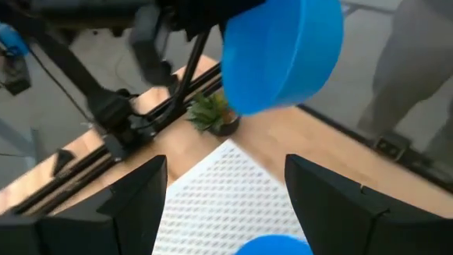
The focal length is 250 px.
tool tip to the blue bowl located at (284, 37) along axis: 137 millimetres.
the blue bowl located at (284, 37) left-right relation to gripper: Right.
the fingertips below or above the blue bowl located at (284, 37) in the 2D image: Below.
